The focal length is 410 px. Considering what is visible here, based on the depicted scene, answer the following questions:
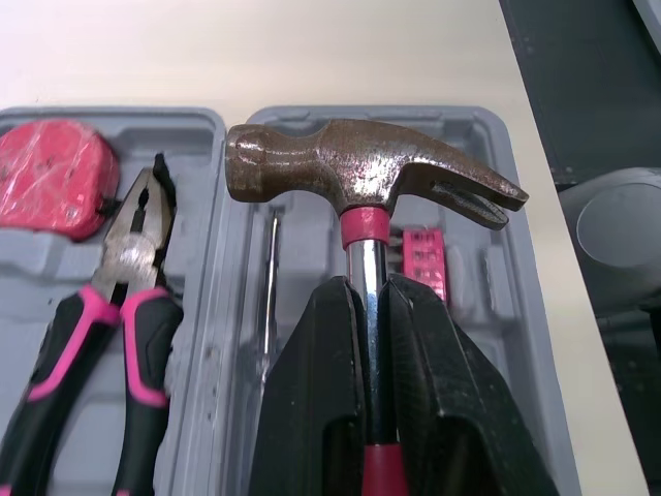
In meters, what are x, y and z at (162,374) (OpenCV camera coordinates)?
(-0.061, 0.045, 0.145)

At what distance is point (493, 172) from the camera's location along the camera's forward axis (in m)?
0.100

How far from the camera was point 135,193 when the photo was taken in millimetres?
176

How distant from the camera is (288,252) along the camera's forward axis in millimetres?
163

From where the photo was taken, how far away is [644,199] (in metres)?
0.250

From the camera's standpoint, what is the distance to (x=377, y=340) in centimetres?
8.7

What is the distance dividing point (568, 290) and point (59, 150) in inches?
9.05

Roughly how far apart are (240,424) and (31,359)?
85mm

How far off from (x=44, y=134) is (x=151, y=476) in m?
0.155

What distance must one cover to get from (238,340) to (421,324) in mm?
91

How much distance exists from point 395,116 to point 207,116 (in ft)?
0.284

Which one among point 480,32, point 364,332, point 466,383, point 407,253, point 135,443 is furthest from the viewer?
point 480,32

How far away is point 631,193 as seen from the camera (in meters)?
0.256

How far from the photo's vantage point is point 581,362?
0.515 ft

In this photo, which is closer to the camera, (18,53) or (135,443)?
(135,443)

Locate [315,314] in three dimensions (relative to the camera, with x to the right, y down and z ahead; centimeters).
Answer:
(-0.3, 1.3, 8.0)

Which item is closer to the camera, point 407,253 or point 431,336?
point 431,336

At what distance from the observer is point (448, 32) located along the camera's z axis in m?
0.232

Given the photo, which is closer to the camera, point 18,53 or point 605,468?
point 605,468

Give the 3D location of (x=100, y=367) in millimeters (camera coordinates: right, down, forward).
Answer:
(-86, 44, 150)

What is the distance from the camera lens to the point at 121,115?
19.2 centimetres

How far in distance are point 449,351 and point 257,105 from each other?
179 mm

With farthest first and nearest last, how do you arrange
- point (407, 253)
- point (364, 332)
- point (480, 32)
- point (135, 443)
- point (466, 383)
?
point (480, 32), point (407, 253), point (135, 443), point (364, 332), point (466, 383)
